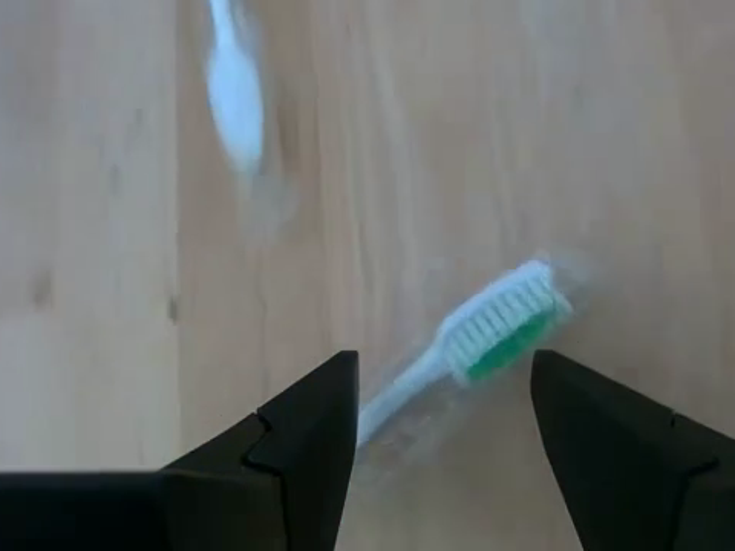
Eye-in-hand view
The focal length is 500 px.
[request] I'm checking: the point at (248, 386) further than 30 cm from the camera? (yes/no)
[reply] no
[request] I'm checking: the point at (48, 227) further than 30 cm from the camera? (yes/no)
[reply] no
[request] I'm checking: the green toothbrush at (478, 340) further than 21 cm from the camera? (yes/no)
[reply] no
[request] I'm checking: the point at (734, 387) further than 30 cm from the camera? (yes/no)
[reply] no
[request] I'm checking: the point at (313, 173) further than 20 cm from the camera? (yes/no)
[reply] no
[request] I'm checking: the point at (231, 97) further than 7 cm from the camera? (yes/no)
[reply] yes
